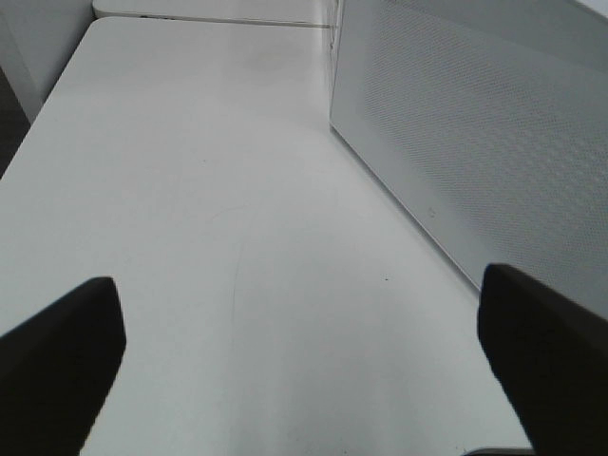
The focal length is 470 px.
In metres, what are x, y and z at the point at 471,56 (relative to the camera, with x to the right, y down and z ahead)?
(0.117, -0.104, 0.327)

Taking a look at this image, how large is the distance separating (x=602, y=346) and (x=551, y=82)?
0.241 meters

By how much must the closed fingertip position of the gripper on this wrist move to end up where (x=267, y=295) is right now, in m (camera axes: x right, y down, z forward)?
(-0.030, 0.045, 0.285)

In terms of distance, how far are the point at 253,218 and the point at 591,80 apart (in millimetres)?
301

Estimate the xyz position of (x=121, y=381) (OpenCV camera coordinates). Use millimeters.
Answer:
(-135, 130, 354)

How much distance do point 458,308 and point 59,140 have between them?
44.7 cm

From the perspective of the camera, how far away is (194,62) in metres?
0.629

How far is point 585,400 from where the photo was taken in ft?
0.275

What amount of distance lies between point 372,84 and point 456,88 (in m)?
0.107

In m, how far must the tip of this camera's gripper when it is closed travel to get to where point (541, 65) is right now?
0.244

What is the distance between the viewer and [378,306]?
406mm

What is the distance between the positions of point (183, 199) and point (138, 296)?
0.372 ft

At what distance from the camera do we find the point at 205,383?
355mm

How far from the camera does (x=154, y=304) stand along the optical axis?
396 mm

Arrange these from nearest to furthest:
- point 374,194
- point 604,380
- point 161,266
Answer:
point 604,380 → point 161,266 → point 374,194

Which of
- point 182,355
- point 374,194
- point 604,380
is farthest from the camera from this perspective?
point 374,194

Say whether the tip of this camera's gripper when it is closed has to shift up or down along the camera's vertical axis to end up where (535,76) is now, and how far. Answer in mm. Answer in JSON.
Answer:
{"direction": "up", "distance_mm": 111}

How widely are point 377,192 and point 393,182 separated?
0.024m

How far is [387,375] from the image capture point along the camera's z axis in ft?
1.202

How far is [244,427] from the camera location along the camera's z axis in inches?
13.26

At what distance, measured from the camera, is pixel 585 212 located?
0.288 metres

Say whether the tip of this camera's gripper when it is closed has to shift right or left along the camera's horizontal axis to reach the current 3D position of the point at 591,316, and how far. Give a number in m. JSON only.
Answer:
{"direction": "right", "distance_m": 0.057}

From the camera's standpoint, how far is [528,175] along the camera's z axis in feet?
1.043

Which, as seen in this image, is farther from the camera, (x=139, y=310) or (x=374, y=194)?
(x=374, y=194)

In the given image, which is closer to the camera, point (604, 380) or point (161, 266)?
point (604, 380)

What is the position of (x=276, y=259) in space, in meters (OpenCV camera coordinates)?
(-0.023, 0.049, 0.431)
